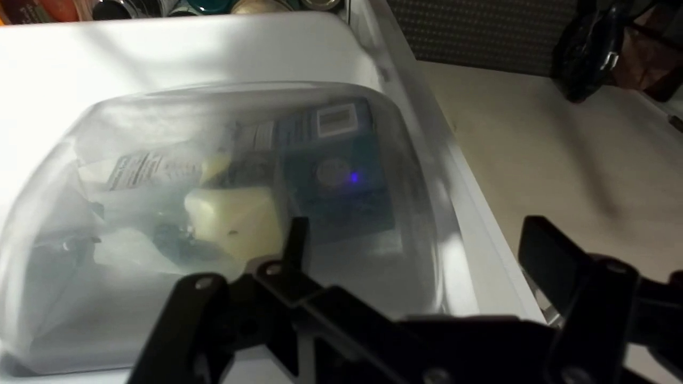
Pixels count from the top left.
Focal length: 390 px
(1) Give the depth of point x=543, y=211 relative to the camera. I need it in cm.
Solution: 80.7
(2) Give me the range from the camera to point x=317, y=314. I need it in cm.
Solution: 8.9
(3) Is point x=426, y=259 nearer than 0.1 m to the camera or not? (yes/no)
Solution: No
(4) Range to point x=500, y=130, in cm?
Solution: 101.7
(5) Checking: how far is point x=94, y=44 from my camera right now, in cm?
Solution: 36.6
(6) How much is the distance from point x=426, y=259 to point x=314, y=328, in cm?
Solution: 15.5
